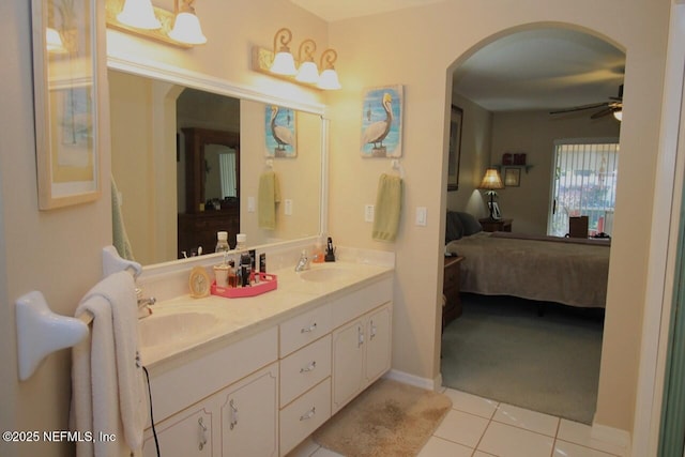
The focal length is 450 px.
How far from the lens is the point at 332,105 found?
3.22 m

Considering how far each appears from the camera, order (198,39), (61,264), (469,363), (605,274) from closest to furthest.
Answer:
1. (61,264)
2. (198,39)
3. (469,363)
4. (605,274)

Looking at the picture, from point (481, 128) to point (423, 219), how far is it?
5.17m

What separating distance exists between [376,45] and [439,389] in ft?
7.72

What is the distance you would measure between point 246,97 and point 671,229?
2.07 meters

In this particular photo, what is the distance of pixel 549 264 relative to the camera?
448 centimetres

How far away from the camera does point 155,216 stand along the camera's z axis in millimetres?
2092

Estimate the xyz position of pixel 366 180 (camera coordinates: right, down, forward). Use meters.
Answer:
(0.17, -0.33, 3.13)

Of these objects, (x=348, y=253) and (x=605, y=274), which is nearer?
(x=348, y=253)

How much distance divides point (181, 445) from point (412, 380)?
1858mm

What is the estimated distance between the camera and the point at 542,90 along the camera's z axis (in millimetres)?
6094

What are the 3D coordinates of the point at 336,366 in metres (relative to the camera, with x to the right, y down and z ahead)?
(-0.03, 0.77, 2.51)

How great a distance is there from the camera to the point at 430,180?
2910 mm

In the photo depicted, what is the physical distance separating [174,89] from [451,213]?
407 centimetres

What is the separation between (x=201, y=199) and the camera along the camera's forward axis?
232 cm

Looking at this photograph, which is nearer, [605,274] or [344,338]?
[344,338]

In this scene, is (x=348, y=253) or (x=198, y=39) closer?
(x=198, y=39)

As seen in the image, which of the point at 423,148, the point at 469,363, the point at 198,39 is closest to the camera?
the point at 198,39

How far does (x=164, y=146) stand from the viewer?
6.90 ft

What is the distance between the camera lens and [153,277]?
2039mm

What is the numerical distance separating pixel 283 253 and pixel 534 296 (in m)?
2.89

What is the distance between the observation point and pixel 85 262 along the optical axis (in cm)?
109

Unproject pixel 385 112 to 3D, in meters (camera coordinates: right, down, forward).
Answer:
(0.29, -0.77, 2.99)
